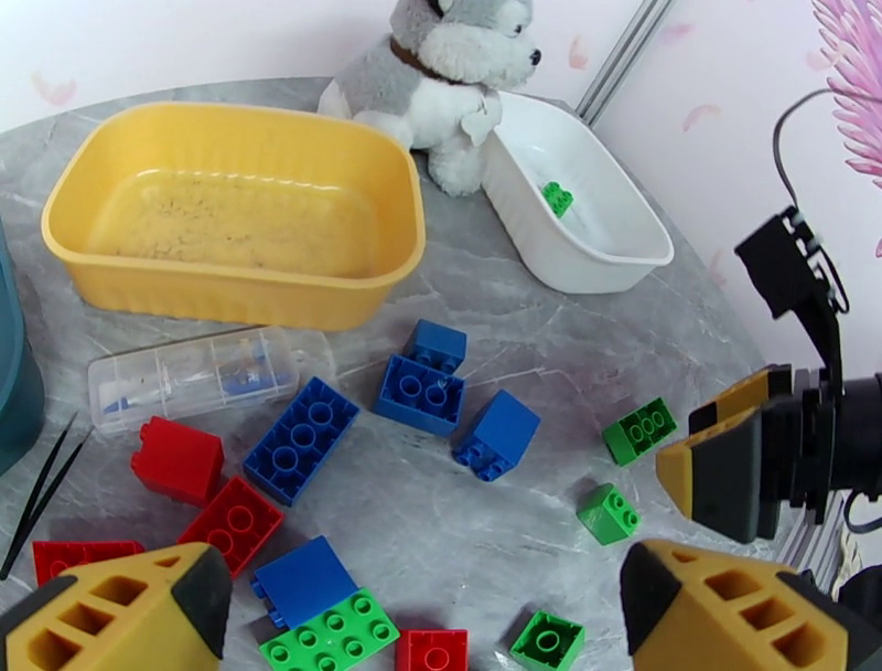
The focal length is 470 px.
how far is the blue brick at (308, 432) off the gripper centerline, left or right? Answer in meters. Answer: left 0.064
Give the fingertip-relative position of the plush husky, gripper frame. Answer in meters. Answer: left 0.002, up 0.119 and forward 0.301
Is the yellow tub at (225, 213) on the left or right of the gripper as seen in the photo? Answer: left
Say how far the tool tip is from the white tub at (608, 241). Answer in meters. Answer: 0.445
Approach-axis distance from fingertips to the blue brick at (308, 432), please. Answer in meters. Answer: 0.129
image from the wrist: is it up or down to get on the yellow tub at (225, 213) Answer: up
Quick check: fingertips to the yellow tub at (225, 213), along the approach axis, how far? Answer in meters. Answer: 0.261
